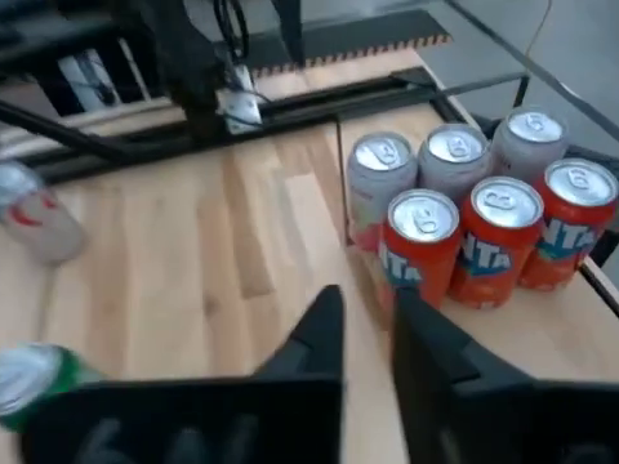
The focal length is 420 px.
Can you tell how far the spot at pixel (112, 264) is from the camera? 540mm.
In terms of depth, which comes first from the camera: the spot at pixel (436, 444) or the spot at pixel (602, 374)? The spot at pixel (436, 444).
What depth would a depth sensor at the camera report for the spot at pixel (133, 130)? 701mm.
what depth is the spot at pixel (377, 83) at 713mm.
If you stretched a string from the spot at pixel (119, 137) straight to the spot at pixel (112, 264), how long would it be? 248mm.
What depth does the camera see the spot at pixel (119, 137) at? 684mm.
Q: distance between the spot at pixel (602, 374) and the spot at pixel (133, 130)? 708mm.
